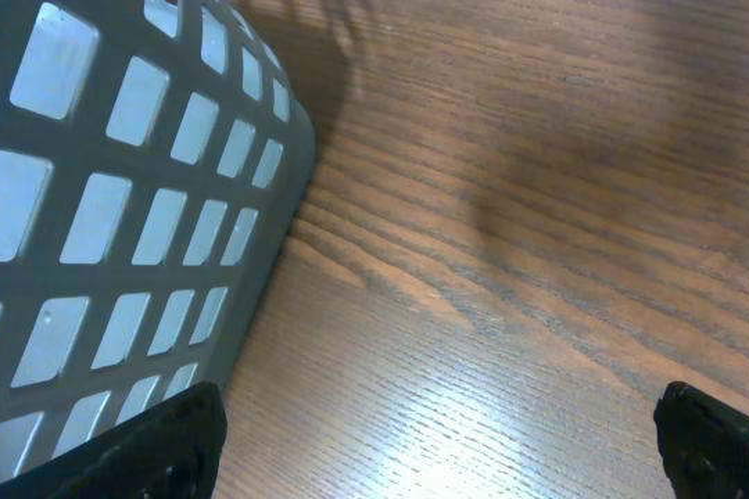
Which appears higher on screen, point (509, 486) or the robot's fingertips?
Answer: The robot's fingertips
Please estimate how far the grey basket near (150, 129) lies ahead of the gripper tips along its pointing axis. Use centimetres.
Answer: 5 cm
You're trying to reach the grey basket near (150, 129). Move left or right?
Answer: Left
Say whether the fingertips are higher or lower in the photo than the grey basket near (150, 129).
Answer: Lower
